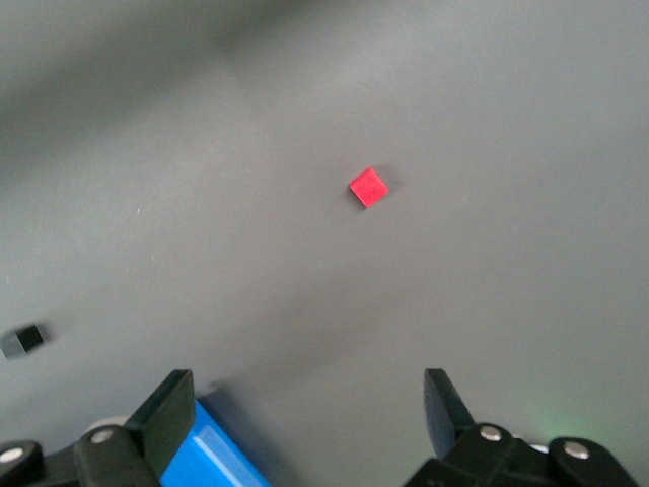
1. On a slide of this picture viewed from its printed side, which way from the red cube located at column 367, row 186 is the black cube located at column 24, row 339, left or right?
left
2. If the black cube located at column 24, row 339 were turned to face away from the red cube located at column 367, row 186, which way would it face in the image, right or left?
left
